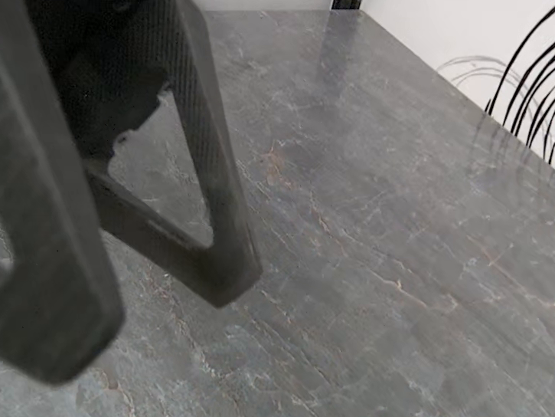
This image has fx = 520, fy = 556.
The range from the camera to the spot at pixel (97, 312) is 6.6 centimeters.
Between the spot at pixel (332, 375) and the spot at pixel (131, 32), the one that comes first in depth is the spot at pixel (131, 32).
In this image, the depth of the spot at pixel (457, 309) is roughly 35.0 centimeters.
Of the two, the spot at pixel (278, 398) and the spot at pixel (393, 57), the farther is the spot at pixel (393, 57).
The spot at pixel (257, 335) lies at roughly 29.9 centimeters from the camera.
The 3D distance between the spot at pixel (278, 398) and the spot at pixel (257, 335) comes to 4.0 centimeters.
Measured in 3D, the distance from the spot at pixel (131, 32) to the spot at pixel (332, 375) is 20.9 centimeters.
